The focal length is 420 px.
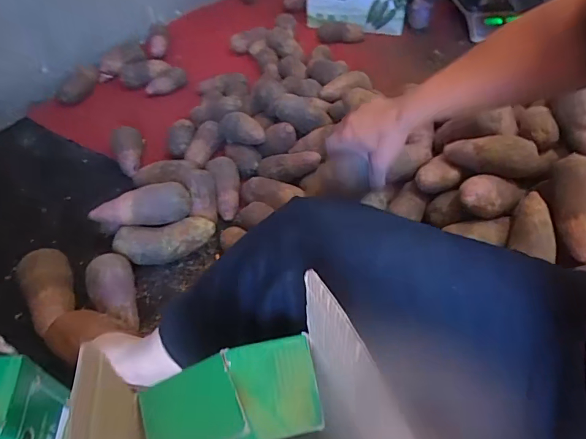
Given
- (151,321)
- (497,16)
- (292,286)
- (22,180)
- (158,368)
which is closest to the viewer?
(292,286)

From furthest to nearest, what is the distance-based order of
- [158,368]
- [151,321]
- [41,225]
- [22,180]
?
1. [22,180]
2. [41,225]
3. [151,321]
4. [158,368]

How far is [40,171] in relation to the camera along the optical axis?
3.586 feet

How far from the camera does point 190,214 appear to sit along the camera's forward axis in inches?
33.54

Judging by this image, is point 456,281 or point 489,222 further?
point 489,222

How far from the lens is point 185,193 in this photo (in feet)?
2.769

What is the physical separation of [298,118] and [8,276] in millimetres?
676

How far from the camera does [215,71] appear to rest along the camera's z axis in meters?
1.484

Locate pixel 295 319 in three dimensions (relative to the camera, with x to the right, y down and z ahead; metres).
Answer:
(0.002, 0.084, 0.357)

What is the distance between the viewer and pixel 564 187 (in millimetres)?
765

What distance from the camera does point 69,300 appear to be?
28.48 inches

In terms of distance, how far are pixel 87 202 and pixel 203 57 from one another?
2.303 ft

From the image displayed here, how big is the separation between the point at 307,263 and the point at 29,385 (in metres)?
0.317

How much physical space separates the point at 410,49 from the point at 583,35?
4.234 feet

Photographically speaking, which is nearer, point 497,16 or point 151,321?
point 151,321

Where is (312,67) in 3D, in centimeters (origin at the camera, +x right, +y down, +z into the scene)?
(5.7, -43.6, 121.9)

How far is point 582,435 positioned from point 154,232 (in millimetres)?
706

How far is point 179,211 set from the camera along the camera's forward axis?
2.722 ft

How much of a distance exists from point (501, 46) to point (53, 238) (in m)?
0.905

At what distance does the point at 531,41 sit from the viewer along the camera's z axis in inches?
15.44

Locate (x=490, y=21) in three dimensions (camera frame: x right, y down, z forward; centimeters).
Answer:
(67.6, -67.8, 145.5)

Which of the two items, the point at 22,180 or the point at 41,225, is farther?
the point at 22,180

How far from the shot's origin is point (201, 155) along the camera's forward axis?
103.2cm
